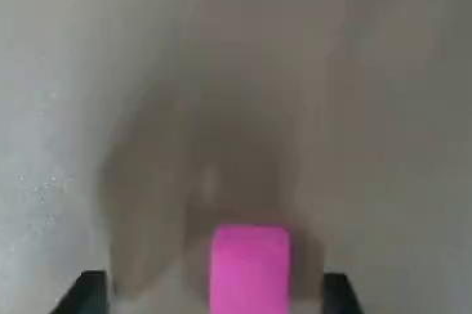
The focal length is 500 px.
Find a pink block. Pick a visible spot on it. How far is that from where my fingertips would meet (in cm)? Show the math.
Where the fingertips would meet: pixel (216, 290), depth ≈ 15.6 cm
Pink block: pixel (250, 255), depth ≈ 14.2 cm
Forward = object depth - fingertip depth = 14.2 - 15.6 = -1.4 cm
Right of the fingertips ≈ 1.0 cm
Down from the fingertips ≈ -1.4 cm
Distance = √(forward² + right² + down²) = √((-1.4)² + 1.0² + (-1.4)²) = 2.2 cm
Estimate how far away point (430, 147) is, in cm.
14.7
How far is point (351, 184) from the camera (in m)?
0.151
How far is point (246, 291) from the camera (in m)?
0.145
